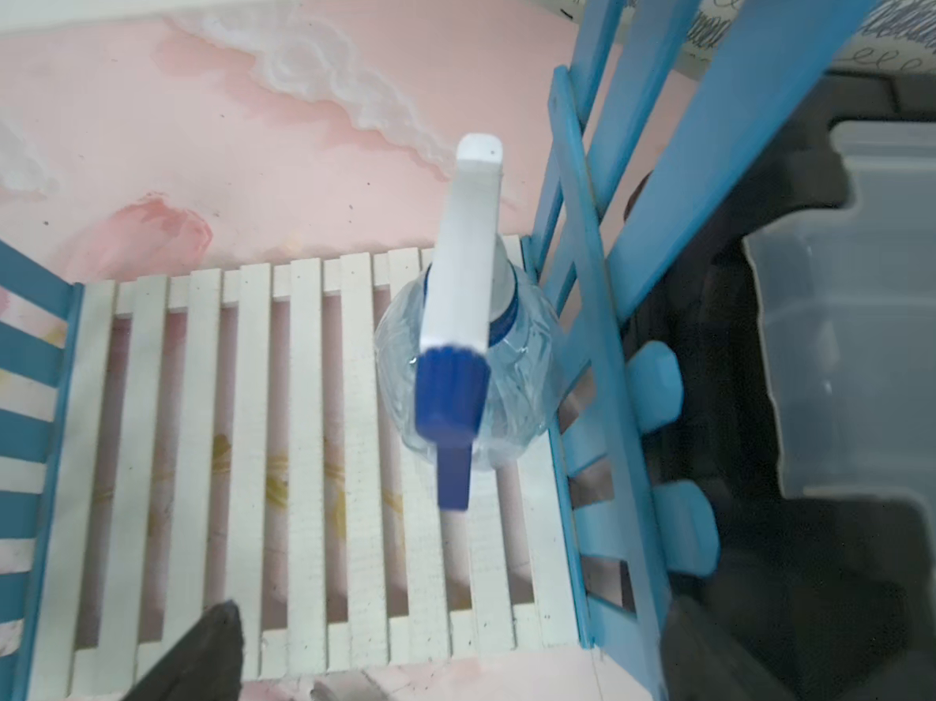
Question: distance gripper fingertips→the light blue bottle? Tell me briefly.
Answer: The straight-line distance between the gripper tips and the light blue bottle is 51 millimetres.

